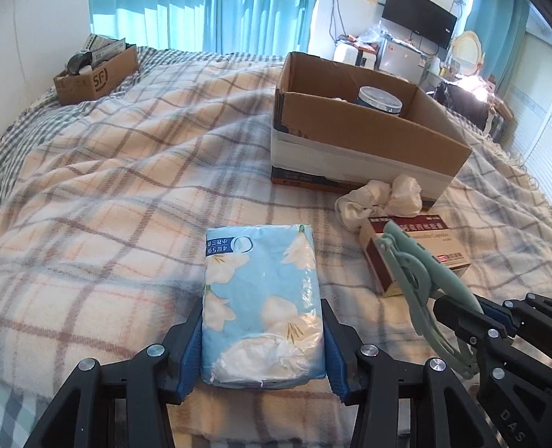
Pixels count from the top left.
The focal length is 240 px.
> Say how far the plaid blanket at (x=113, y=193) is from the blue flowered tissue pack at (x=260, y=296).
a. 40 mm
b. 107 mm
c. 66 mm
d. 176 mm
d. 176 mm
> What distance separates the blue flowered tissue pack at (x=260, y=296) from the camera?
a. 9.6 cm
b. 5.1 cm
a. 9.6 cm
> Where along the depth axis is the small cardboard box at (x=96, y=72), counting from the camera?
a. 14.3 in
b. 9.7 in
a. 14.3 in
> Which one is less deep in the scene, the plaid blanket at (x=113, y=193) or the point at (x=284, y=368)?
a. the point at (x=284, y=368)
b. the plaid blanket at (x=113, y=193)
a. the point at (x=284, y=368)
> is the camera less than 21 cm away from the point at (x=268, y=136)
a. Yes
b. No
b. No
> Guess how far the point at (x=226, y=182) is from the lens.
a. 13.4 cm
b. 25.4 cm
b. 25.4 cm
